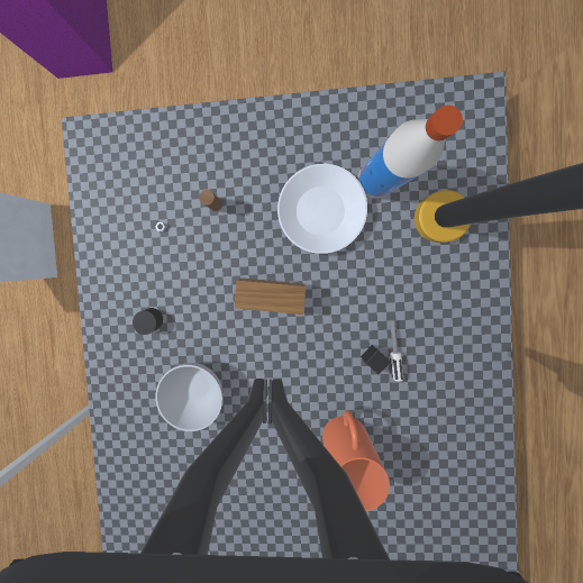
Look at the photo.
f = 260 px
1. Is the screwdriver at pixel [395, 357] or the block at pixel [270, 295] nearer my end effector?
The block
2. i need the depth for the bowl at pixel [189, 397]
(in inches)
About 19.8 in
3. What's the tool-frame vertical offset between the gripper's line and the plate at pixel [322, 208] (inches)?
6.0 in up
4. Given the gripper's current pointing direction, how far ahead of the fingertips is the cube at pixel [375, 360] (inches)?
About 12.0 in
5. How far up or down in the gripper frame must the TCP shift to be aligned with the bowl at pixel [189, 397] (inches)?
8.3 in down
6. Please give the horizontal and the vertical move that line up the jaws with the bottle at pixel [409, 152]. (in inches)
6.6 in to the right / 7.6 in up
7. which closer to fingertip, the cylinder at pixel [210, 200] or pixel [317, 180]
The cylinder at pixel [210, 200]
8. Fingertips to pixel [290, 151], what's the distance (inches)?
About 17.3 in
